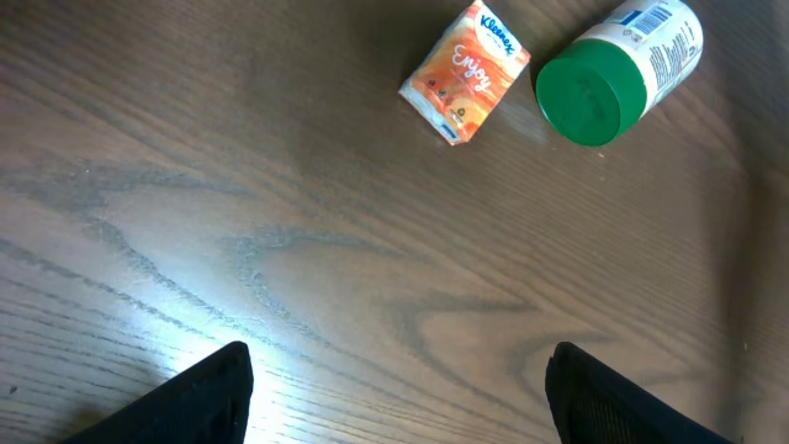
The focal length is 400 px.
From the camera's viewpoint, would 'go right of the green-lidded jar at (604, 82)' be a good hint for finding the orange Kleenex tissue pack at (456, 86)?

No

Which way should the wrist camera pan, right or left, to bring the green-lidded jar at (604, 82) to the middle of the image?

Right

